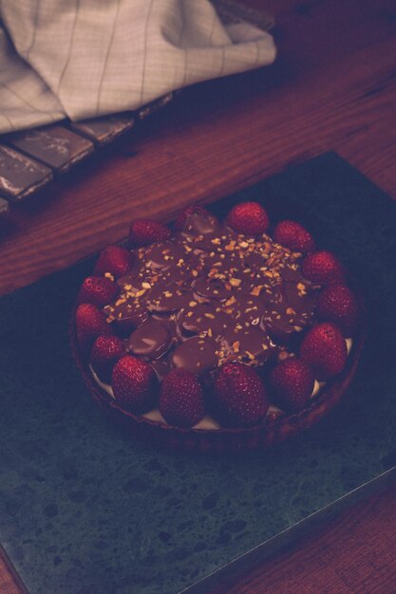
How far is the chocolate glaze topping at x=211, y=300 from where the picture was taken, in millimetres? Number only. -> 809
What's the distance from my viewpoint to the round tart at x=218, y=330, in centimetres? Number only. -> 78.9
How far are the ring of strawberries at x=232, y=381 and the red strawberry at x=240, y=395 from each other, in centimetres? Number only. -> 0.9
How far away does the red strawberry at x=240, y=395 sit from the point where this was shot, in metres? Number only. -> 0.742
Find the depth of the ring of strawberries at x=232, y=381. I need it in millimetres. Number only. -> 745
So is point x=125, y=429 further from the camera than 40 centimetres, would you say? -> yes
